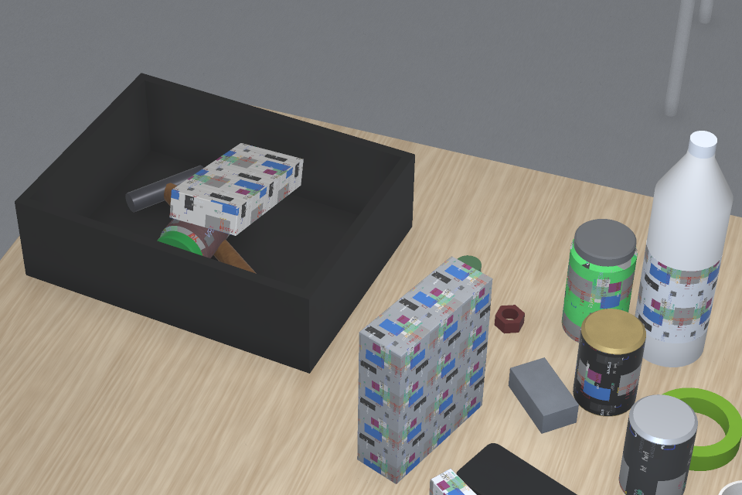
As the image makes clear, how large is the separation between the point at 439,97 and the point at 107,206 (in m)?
1.588

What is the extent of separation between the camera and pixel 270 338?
6.761ft

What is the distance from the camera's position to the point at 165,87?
2.299m

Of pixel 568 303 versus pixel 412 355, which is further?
pixel 568 303

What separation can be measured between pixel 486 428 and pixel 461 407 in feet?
0.138

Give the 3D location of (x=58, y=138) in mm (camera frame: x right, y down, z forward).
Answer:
(-656, -229, 3646)

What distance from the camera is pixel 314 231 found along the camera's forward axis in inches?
88.98

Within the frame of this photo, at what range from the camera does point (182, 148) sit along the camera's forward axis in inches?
92.68

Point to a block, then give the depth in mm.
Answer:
(543, 395), 2005 mm

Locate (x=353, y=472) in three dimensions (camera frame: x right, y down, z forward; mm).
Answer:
(-20, 253, 1952)

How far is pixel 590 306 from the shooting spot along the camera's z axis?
206.3 cm

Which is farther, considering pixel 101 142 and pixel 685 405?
pixel 101 142

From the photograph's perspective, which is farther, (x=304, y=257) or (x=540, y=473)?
(x=304, y=257)

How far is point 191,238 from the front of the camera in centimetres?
215.3

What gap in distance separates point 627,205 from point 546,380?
385 millimetres

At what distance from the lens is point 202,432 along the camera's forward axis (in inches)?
78.53

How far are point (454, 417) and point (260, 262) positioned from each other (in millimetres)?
372

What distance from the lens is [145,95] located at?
2323mm
